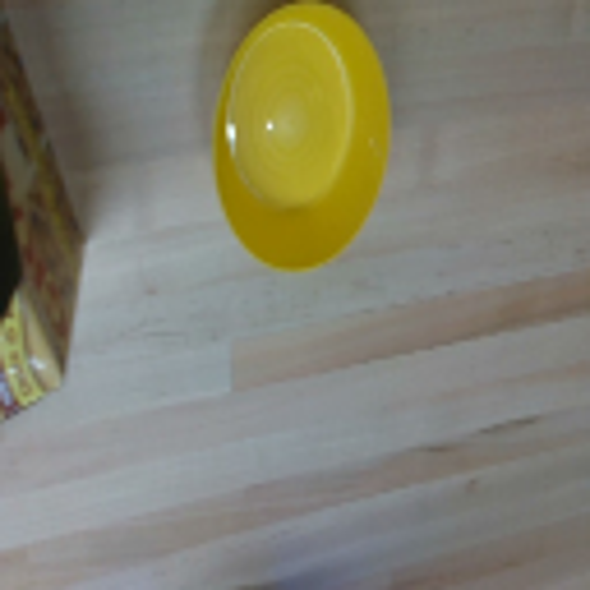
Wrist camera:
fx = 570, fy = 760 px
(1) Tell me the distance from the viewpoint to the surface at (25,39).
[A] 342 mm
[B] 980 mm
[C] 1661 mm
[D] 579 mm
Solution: A
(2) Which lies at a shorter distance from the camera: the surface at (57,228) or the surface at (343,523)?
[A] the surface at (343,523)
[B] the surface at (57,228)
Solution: B
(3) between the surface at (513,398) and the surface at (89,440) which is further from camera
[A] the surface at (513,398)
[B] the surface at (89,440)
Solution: A
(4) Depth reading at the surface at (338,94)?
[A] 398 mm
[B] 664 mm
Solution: A
